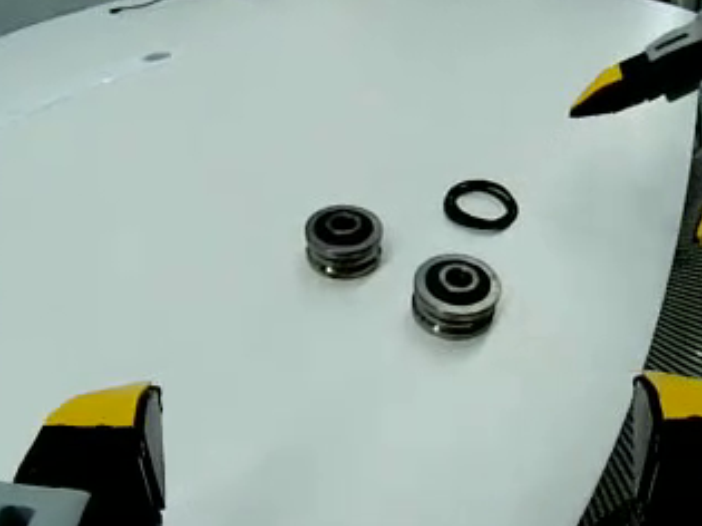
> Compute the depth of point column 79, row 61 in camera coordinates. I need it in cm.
around 55.2 centimeters
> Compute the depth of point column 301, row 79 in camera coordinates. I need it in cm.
around 46.8 centimeters
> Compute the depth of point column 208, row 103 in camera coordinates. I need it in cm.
around 42.3 centimeters
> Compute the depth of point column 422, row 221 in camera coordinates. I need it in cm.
around 28.7 centimeters
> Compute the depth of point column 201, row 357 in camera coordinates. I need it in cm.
around 21.1 centimeters
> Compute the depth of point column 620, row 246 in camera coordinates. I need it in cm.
around 26.5 centimeters
